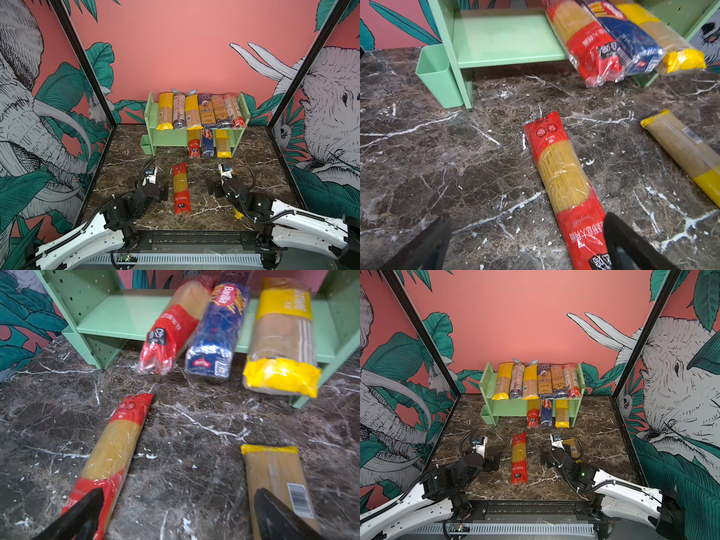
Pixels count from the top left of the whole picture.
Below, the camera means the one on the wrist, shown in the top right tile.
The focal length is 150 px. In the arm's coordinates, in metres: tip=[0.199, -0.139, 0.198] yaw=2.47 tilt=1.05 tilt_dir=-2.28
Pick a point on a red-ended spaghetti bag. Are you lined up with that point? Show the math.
Red-ended spaghetti bag: at (562, 175)
Going straight down, the gripper lands at: (516, 234)
Offset right in the picture: about 0.080 m
Offset up in the picture: about 0.081 m
Picture right, in the arm's axes = (cos(yaw), sin(yaw)) = (cos(2.47), sin(2.47)) = (-0.783, 0.622)
Picture up, in the arm's axes = (-sin(yaw), cos(yaw)) = (-0.622, -0.783)
Move = offset right * picture right + offset up * picture up = 0.080 * (-0.783, 0.622) + 0.081 * (-0.622, -0.783) = (-0.113, -0.014) m
Target = tip + move = (0.199, -0.139) + (-0.113, -0.014) = (0.086, -0.153) m
Length of the move = sqrt((-0.113)^2 + (-0.014)^2) = 0.114 m
Lined up (within 0.02 m)? 0.114 >= 0.02, so no
